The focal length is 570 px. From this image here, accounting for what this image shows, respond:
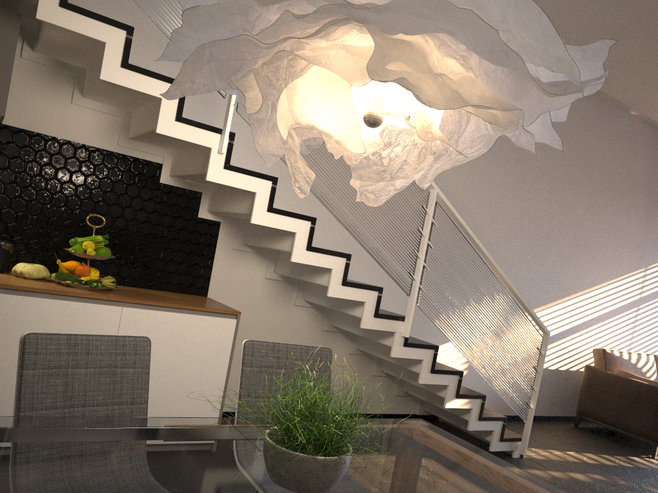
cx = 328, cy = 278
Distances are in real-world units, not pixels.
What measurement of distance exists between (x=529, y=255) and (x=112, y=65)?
4410mm

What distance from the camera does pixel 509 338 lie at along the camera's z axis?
4.32 meters

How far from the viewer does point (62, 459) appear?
4.46ft

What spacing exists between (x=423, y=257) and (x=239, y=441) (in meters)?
2.31

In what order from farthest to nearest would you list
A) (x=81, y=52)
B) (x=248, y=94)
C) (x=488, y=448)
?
(x=488, y=448) > (x=81, y=52) > (x=248, y=94)

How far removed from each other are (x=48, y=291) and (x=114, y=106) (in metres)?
1.27

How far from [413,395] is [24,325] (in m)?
3.33

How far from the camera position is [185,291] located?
3893 millimetres

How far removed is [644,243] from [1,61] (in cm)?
678

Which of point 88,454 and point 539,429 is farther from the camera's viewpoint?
point 539,429

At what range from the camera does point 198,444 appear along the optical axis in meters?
1.62

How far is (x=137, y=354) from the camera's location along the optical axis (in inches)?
77.4

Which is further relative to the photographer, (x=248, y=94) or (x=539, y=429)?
(x=539, y=429)

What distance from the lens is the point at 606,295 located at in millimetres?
6557

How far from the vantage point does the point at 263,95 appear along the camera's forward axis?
1.58m

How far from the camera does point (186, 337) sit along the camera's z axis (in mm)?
3318

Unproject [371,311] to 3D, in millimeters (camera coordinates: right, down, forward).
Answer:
(275, 218, 3659)

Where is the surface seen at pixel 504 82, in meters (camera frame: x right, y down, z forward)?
(0.40, -0.44, 1.29)

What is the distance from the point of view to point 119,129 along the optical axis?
355 centimetres

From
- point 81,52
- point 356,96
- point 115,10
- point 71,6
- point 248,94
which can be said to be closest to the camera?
point 248,94

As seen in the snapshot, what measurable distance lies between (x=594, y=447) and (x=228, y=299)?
12.6 ft

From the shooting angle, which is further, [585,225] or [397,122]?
[585,225]

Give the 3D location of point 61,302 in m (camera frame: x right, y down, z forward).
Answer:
(-1.38, 0.13, 2.94)
